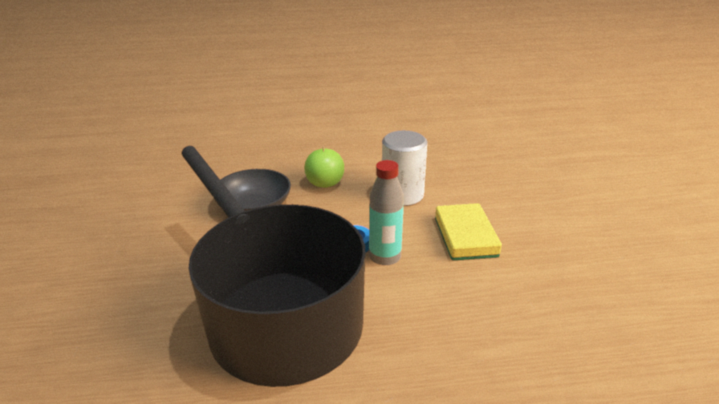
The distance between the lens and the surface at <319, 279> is 72.8 cm.
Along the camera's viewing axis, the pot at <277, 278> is 73.0 cm out.
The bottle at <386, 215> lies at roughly 71.1 cm from the camera.
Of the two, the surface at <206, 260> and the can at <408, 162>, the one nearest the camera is the surface at <206, 260>.
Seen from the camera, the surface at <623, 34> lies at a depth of 176.9 cm.
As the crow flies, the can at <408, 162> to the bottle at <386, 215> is 15.9 cm.
